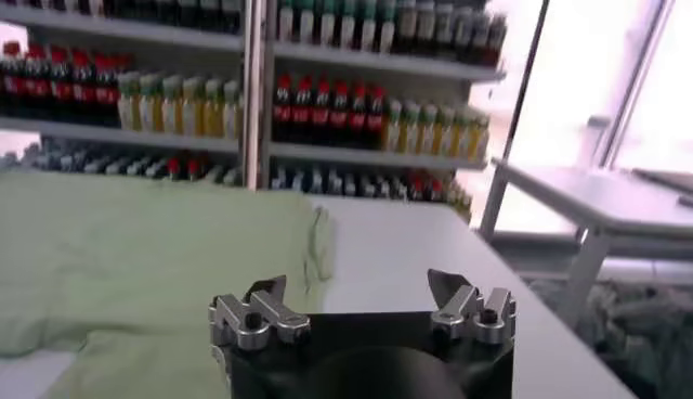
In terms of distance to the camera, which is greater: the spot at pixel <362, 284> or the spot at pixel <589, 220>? The spot at pixel <589, 220>, by depth.
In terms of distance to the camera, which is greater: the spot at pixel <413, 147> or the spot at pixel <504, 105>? The spot at pixel <504, 105>, by depth.
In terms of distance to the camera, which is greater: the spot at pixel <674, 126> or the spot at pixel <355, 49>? The spot at pixel <674, 126>, by depth.
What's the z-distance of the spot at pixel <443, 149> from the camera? Its depth is about 989 millimetres.
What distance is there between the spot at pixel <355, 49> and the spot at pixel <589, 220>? Estimated: 658 millimetres.
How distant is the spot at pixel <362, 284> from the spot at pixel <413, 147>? Looks like 643 millimetres.
